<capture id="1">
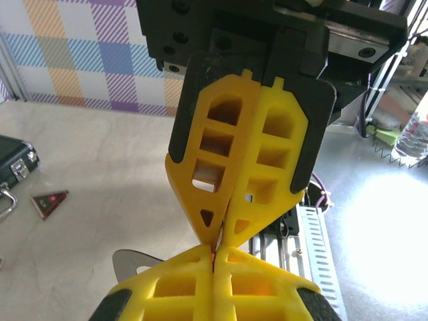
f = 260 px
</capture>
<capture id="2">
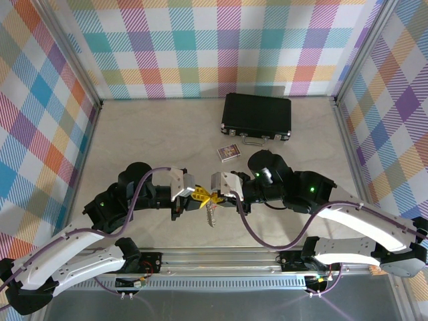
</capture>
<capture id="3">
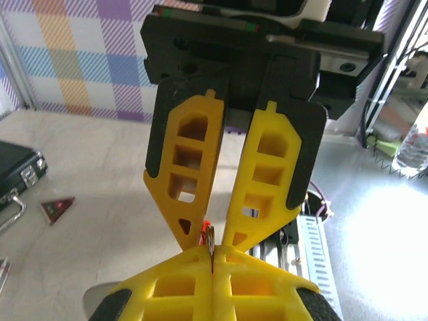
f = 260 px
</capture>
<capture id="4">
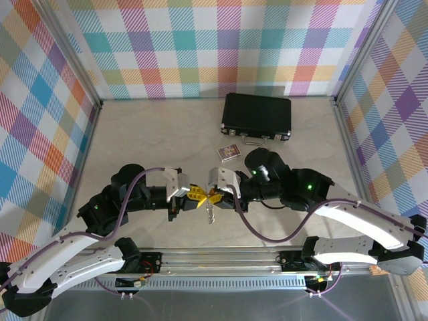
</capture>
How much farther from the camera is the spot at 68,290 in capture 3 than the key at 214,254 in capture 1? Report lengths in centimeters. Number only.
30.7
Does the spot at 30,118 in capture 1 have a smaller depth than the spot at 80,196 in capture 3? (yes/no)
no
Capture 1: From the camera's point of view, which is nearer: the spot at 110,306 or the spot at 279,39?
spot at 110,306
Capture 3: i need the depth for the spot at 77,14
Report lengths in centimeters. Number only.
67.6
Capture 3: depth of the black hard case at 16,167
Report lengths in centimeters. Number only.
49.9
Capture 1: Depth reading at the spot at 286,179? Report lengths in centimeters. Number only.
9.1
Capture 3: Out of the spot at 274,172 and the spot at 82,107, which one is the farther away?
spot at 82,107
